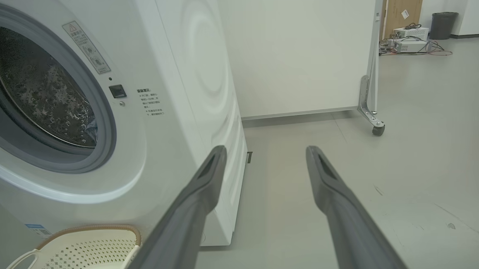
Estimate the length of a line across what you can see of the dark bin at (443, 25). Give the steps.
True size ≈ 27.5 cm
Edges: (431, 24), (452, 27)
Size in pixels = √((452 - 431)² + (27 - 24)²) = 21 px
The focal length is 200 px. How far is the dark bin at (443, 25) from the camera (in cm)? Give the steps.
Depth = focal length · true size / size in pixels = 200 · 27.5 / 21 = 261.9 cm
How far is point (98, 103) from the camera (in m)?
0.344
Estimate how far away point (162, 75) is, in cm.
30.2
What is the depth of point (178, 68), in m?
0.345
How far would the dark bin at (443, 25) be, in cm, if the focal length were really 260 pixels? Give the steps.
Depth = focal length · true size / size in pixels = 260 · 27.5 / 21 = 340.5 cm
